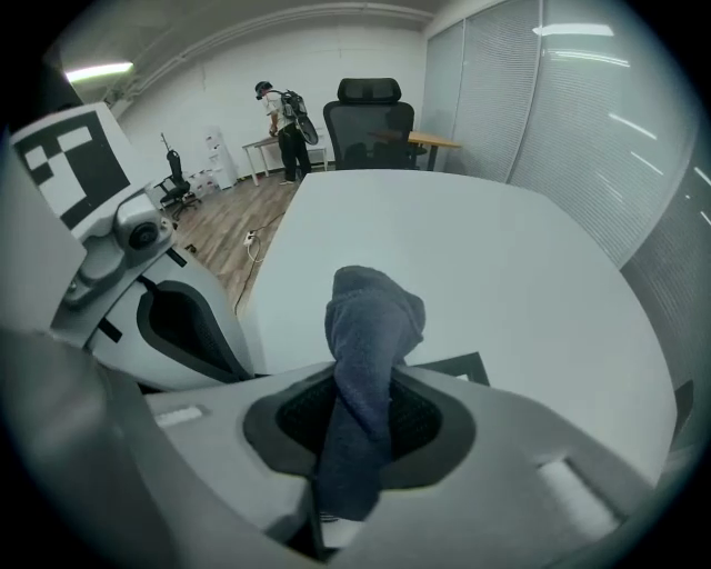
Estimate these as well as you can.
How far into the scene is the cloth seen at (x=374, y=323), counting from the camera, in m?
approx. 0.093 m
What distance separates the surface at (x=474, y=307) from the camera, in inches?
approx. 6.2 in
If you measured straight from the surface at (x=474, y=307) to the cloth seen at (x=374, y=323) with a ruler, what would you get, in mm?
approx. 133 mm
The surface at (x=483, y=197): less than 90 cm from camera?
yes
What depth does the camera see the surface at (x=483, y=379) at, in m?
approx. 0.108 m
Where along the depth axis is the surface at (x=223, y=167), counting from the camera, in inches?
approx. 98.1 in
